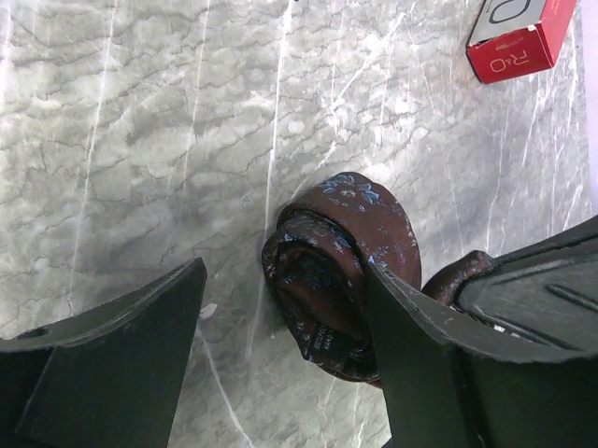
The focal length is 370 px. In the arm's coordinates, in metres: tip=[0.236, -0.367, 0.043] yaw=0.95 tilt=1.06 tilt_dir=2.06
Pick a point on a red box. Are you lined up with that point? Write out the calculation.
Red box: pixel (518, 36)
Spot straight below the gripper: (269, 267)
Gap right in the image: about 0.180 m
Gap up in the image: about 0.151 m
Image right, in the arm's axes = (cos(yaw), sin(yaw)) = (cos(0.95), sin(0.95)) = (0.582, 0.813)
Image up, in the arm's axes = (-sin(yaw), cos(yaw)) = (-0.813, 0.582)
Move = gap right * image right + gap up * image up = 0.180 * (0.582, 0.813) + 0.151 * (-0.813, 0.582) = (-0.018, 0.234) m
Target = tip + move = (0.236, -0.367) + (-0.018, 0.234) = (0.218, -0.133) m
Distance to move = sqrt((-0.018)^2 + 0.234^2) = 0.235 m
Lined up (within 0.02 m)? 0.235 >= 0.02, so no
